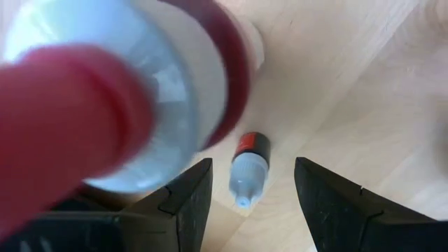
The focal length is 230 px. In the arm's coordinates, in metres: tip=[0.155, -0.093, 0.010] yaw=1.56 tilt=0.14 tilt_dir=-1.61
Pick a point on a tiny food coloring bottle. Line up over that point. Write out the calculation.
Tiny food coloring bottle: at (251, 157)
Where the gripper would land: (246, 167)
Offset right in the image: about 0.002 m
Offset up in the image: about 0.007 m
Image right, in the arm's axes = (cos(yaw), sin(yaw)) = (cos(1.56), sin(1.56)) = (0.011, 1.000)
Image up, in the arm's axes = (-sin(yaw), cos(yaw)) = (-1.000, 0.011)
Move = offset right * image right + offset up * image up = 0.002 * (0.011, 1.000) + 0.007 * (-1.000, 0.011) = (-0.007, 0.002) m
New position = tip + move = (0.155, -0.093) + (-0.007, 0.002) = (0.148, -0.091) m
Distance to move = sqrt((-0.007)^2 + 0.002^2) = 0.007 m
Lined up before the move (within 0.02 m)? 0.007 < 0.02, so yes
